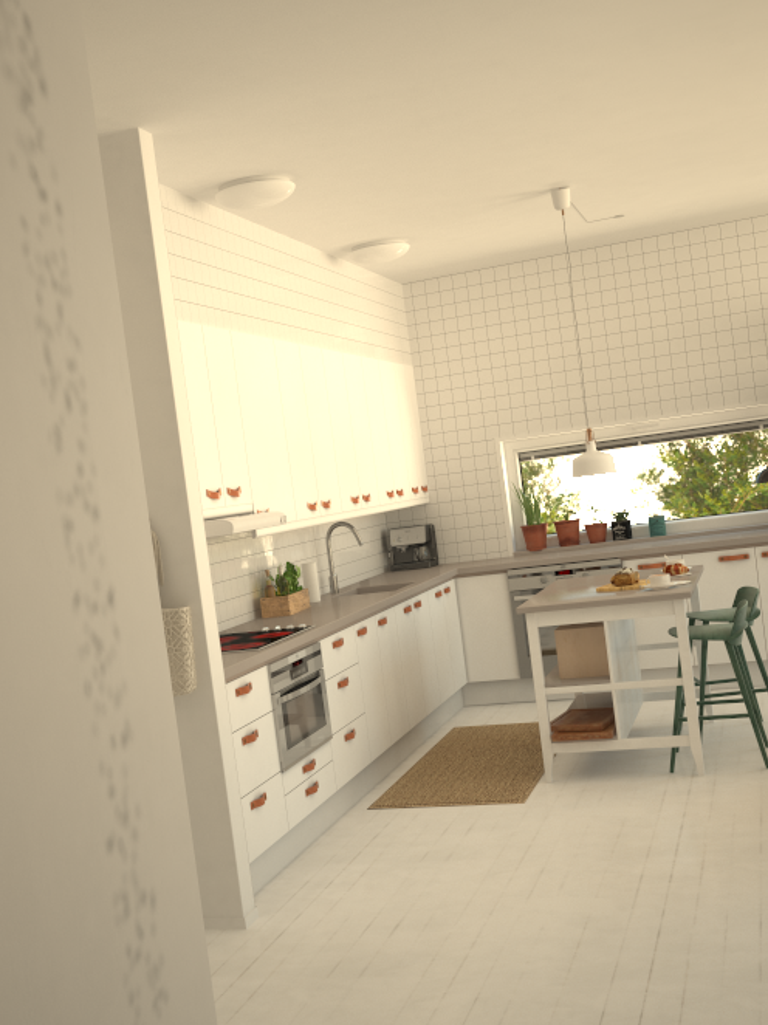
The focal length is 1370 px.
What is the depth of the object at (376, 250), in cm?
787.4
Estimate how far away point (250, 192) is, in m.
5.910
